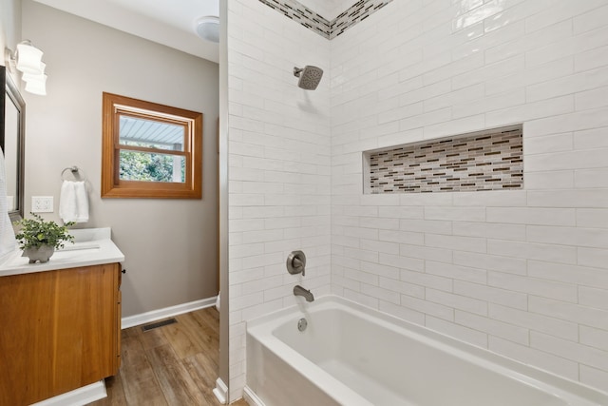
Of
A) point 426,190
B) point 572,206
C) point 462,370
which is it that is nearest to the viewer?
point 572,206

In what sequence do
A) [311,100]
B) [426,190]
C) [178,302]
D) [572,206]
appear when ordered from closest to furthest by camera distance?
[572,206]
[426,190]
[311,100]
[178,302]

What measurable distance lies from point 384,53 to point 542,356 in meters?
1.78

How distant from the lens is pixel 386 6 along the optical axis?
1.67m

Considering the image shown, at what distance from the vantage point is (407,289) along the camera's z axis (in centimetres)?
158

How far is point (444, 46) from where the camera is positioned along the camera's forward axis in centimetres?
141

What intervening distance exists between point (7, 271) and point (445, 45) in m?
2.54

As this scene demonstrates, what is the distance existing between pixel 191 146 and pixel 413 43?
7.80 ft

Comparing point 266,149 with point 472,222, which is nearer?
point 472,222

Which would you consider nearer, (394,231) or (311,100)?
(394,231)

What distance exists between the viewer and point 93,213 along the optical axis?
2.35 m

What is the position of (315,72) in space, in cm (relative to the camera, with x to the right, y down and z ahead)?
(8, -85, 170)

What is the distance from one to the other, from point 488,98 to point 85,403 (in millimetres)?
2761

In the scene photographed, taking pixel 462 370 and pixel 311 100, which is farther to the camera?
pixel 311 100

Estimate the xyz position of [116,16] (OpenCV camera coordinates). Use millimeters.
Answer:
(-1654, -1641, 2305)

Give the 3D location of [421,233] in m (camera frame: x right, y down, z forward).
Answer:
(0.68, 0.18, 1.52)

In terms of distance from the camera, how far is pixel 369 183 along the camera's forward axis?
1.88 meters

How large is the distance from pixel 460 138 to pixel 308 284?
1.36m

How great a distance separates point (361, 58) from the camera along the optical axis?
1830 mm

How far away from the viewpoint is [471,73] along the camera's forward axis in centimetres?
132

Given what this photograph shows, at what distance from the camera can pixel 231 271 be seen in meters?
1.58

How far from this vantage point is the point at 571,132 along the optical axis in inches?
41.4

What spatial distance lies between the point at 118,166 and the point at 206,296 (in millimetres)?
1641
